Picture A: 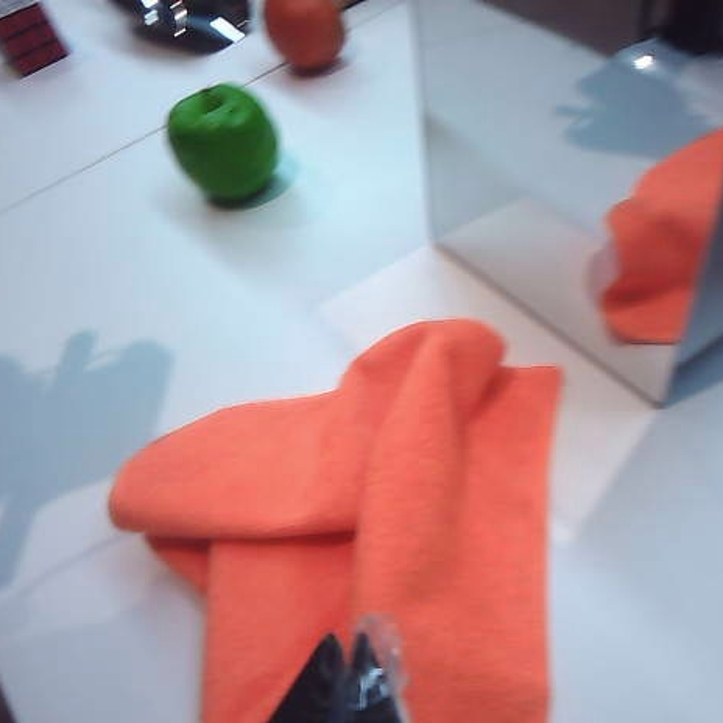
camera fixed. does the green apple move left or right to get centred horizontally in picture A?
Right.

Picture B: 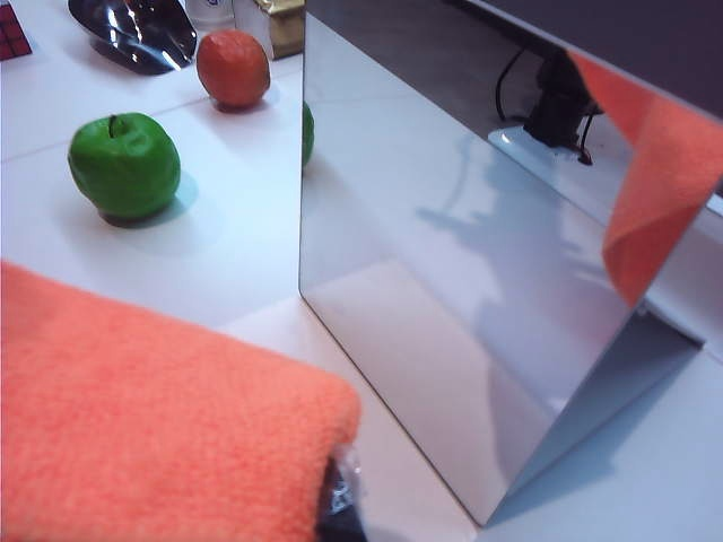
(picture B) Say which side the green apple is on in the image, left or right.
Left.

